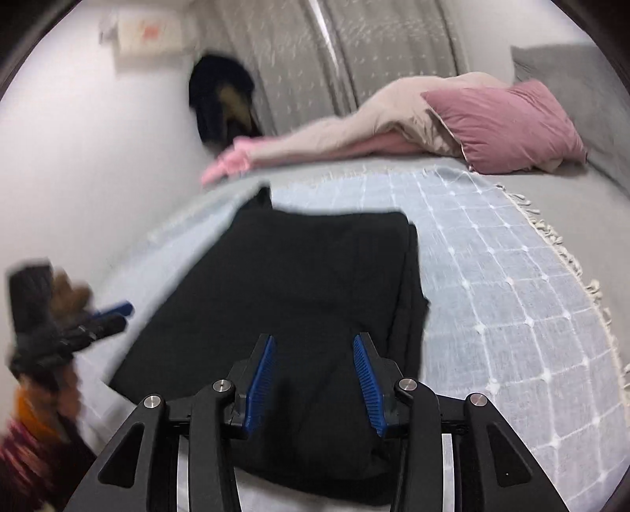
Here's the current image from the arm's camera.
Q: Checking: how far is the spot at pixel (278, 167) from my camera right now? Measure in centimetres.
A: 89.7
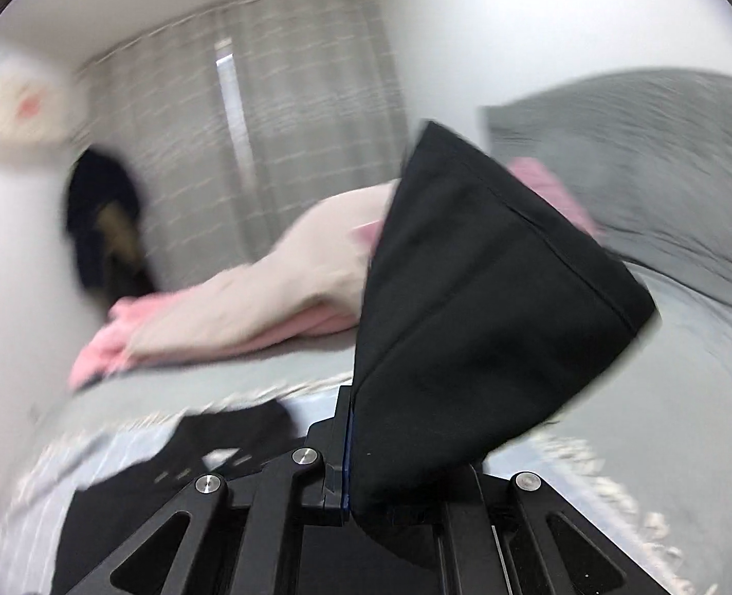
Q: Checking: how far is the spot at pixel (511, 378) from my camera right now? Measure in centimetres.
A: 6.1
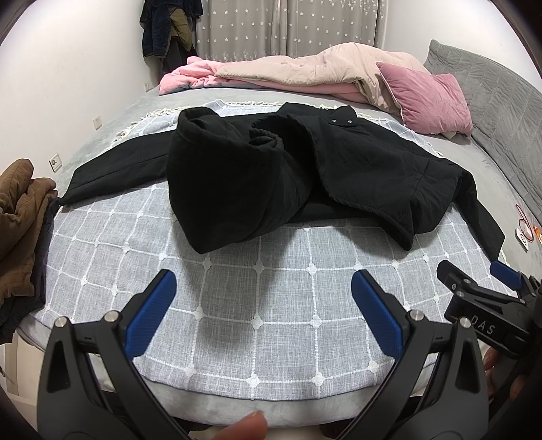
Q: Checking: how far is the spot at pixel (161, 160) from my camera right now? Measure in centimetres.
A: 35.4
